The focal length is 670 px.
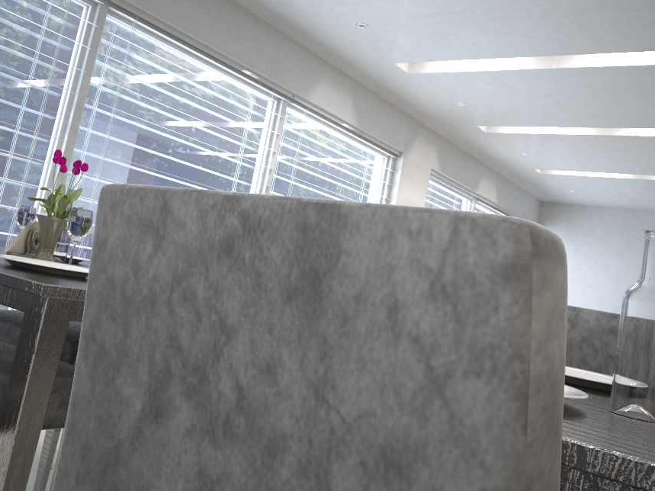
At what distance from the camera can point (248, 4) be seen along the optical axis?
4.55m

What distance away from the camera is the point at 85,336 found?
54cm

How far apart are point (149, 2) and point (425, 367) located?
4.11 m

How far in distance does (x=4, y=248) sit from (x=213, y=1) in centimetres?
288

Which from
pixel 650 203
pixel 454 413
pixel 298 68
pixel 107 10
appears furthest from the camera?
pixel 650 203

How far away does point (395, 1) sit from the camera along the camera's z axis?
4.08 m

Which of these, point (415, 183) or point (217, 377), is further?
point (415, 183)

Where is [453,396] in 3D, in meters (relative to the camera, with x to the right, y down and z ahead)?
(0.06, 0.07, 0.33)

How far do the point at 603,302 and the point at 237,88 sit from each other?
6719 mm

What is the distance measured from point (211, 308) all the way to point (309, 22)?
4548 mm

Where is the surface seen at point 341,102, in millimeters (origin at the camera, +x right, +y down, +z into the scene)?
(125, -1229, 5720)

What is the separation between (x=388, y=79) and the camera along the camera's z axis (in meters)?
5.66

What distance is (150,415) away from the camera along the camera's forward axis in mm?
476

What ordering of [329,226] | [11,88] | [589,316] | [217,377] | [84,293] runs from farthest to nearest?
1. [11,88]
2. [589,316]
3. [84,293]
4. [217,377]
5. [329,226]

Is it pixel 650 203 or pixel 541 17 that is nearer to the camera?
pixel 541 17

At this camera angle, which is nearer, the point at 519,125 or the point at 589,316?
the point at 589,316

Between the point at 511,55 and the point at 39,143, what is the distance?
3.13 m

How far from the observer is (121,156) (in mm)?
4173

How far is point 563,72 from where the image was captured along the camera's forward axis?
4.78 m

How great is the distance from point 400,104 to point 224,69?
2163 millimetres

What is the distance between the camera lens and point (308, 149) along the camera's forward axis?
5694 mm

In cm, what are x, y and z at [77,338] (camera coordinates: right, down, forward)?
(-67, 24, 182)

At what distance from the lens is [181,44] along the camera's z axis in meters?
4.28
